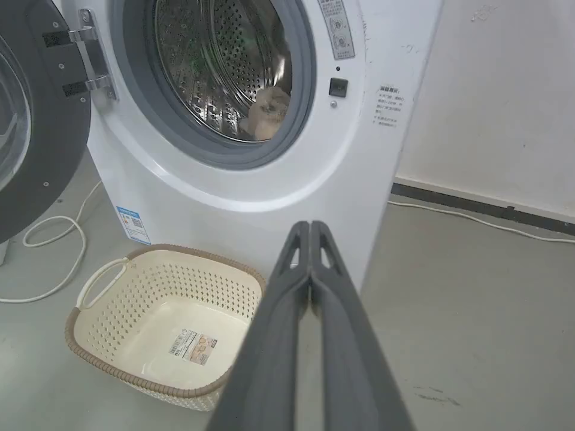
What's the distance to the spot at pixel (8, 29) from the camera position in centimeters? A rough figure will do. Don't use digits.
thirty-eight centimetres
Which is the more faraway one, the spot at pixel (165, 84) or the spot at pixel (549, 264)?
the spot at pixel (549, 264)
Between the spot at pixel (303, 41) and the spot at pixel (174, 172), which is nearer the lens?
the spot at pixel (303, 41)
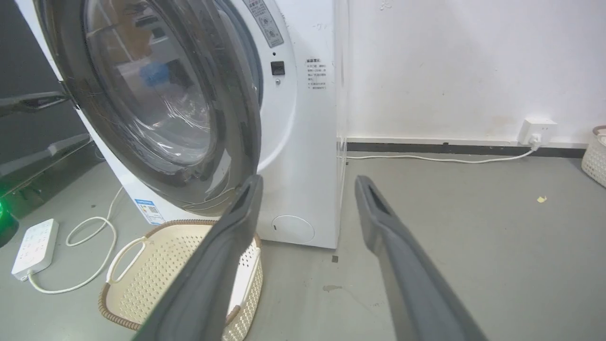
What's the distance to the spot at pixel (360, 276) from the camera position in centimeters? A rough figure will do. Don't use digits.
fifty-eight centimetres
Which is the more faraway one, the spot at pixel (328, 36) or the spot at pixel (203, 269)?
the spot at pixel (328, 36)
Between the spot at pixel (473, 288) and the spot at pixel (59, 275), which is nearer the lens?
the spot at pixel (473, 288)
